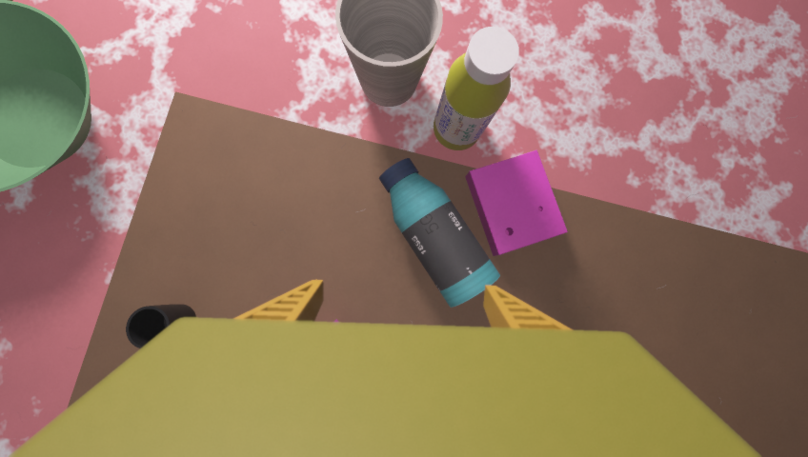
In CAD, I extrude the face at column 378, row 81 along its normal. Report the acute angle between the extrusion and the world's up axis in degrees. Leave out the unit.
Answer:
83
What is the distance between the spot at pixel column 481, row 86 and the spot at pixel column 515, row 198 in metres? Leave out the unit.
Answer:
0.110
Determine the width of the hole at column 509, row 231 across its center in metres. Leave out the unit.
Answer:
0.007
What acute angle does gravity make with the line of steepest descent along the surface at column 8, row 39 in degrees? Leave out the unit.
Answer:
35
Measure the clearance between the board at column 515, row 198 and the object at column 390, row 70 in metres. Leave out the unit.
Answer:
0.083
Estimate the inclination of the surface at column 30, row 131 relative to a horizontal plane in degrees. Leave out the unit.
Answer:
0
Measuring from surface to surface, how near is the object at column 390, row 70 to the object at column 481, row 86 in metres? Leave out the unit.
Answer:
0.017
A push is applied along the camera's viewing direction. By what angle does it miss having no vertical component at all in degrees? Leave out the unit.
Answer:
83
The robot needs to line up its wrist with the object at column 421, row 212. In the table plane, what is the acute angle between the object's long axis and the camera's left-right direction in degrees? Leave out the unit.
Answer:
57
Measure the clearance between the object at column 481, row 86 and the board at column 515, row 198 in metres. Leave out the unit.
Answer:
0.024
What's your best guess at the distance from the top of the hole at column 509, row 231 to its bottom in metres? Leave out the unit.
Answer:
0.012
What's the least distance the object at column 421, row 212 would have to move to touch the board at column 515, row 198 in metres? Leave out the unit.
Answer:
0.011
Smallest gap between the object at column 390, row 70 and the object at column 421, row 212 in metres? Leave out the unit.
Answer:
0.054
